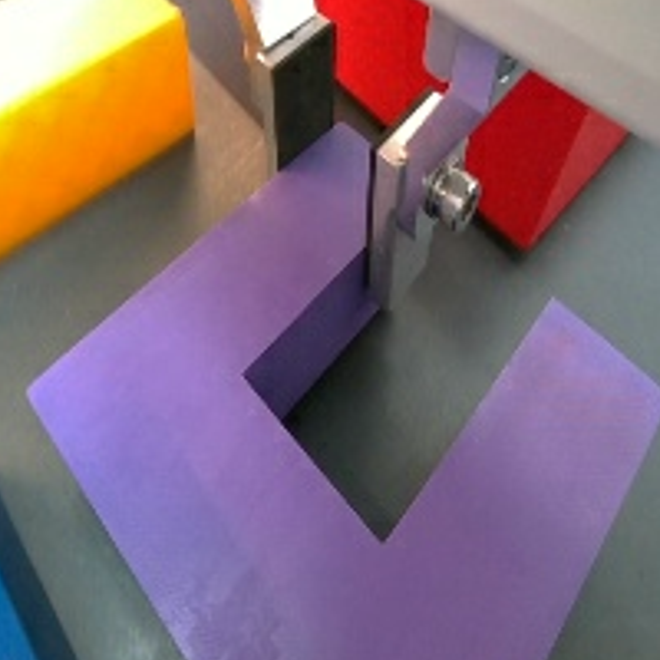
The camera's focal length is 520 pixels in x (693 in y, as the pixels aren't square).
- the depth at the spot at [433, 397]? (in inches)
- The spot at [433, 397] is at a depth of 6.1 in.
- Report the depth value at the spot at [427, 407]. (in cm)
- The range from the camera to the spot at [427, 407] is 15.3 cm.
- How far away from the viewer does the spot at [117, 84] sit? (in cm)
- From the viewpoint of this photo, the spot at [117, 84] is 16.2 cm away.
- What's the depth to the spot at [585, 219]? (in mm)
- The z-distance from the camera to the spot at [585, 219] is 194 mm.
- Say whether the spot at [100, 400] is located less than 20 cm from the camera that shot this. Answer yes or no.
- Yes
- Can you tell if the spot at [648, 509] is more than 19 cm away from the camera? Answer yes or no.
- No
